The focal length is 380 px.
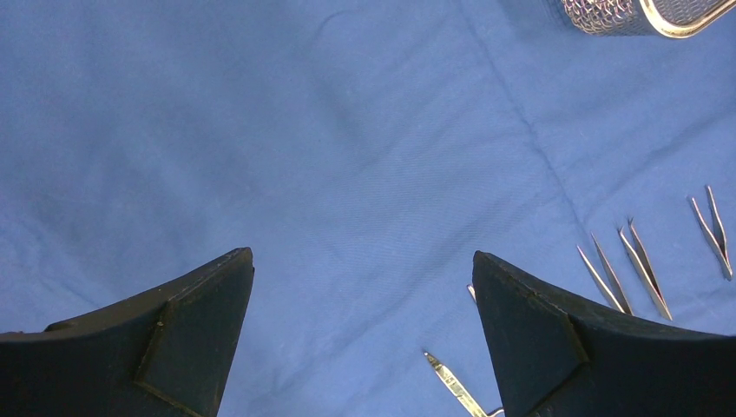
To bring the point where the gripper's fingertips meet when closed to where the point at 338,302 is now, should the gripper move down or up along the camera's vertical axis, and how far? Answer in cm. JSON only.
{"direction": "down", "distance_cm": 5.2}

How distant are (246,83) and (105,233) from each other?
0.14 meters

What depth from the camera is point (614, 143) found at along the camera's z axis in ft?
0.92

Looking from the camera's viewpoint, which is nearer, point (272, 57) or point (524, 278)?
point (524, 278)

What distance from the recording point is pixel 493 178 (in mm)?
274

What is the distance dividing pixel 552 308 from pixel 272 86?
206 mm

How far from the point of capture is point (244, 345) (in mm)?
286

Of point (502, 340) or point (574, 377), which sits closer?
point (574, 377)

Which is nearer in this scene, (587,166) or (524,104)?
(524,104)

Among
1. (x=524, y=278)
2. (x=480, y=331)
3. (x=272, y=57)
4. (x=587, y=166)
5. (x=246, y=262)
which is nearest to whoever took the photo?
(x=524, y=278)

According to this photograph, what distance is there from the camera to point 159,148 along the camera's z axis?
0.770ft

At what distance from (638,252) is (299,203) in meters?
0.28

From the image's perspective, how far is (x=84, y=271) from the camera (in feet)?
0.82

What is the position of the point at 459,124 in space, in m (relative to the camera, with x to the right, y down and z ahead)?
(0.063, -0.060, 0.259)

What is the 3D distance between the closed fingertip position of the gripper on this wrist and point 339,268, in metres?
0.13

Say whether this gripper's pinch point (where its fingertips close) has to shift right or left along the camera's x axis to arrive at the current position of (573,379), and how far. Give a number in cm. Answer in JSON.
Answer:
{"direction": "right", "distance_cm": 4.5}

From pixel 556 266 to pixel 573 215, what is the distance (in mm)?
44

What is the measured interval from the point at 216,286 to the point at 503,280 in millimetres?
88

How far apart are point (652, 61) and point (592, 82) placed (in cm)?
4.7

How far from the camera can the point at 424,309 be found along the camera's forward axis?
300mm

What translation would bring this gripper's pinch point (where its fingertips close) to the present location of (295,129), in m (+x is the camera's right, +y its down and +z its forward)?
(-0.044, -0.070, 0.094)

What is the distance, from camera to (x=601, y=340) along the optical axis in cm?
6.8

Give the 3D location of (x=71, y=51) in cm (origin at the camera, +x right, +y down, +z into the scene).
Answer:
(-16.9, -9.1, 21.2)

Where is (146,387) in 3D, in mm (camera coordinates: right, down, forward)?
(-46, 37, 78)

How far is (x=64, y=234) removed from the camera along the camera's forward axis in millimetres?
242

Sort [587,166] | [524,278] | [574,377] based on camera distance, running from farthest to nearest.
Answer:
[587,166] → [524,278] → [574,377]

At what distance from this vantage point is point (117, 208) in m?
0.24
